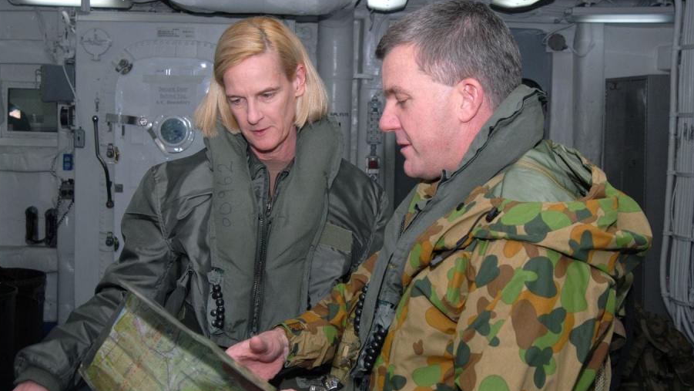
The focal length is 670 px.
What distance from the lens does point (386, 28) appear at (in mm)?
5490

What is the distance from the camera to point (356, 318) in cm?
175

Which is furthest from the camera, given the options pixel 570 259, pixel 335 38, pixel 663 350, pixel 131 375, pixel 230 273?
pixel 335 38

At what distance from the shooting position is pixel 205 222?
2173 mm

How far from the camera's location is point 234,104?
2156 millimetres

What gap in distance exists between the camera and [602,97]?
556 cm

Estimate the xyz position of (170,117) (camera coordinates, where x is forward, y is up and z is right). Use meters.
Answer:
(4.67, 0.54, -1.23)

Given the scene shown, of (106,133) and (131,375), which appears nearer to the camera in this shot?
(131,375)

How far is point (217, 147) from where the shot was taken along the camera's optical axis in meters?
2.18

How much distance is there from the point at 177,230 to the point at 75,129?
316cm

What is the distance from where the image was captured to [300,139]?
7.60 feet

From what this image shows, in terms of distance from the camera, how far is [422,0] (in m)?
5.50

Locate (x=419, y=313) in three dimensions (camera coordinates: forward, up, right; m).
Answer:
(1.32, -0.23, 0.14)

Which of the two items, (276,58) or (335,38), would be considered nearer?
(276,58)

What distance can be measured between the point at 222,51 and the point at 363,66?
352 centimetres

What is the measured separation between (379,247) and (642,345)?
9.65 feet

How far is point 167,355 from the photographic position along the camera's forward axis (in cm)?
147

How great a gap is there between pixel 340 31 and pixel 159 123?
1.61 m

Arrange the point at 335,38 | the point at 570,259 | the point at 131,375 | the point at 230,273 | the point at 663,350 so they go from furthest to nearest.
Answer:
the point at 335,38
the point at 663,350
the point at 230,273
the point at 131,375
the point at 570,259

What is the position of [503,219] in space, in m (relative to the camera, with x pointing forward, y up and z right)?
(1.19, -0.04, 0.28)

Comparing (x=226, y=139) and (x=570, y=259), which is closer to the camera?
(x=570, y=259)

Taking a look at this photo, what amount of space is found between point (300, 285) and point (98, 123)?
10.8ft

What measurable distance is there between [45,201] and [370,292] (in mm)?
5184
